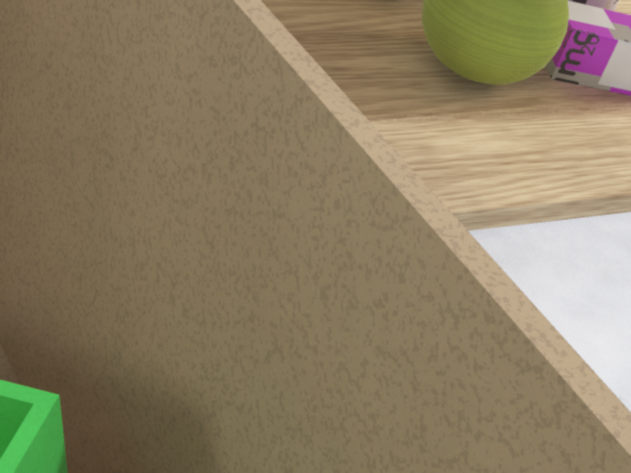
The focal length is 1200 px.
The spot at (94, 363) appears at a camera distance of 0.315 m.
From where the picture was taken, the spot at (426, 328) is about 0.195 m away.
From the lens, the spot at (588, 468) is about 0.168 m away.
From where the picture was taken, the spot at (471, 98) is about 0.588 m away.
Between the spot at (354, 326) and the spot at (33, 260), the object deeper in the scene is the spot at (33, 260).
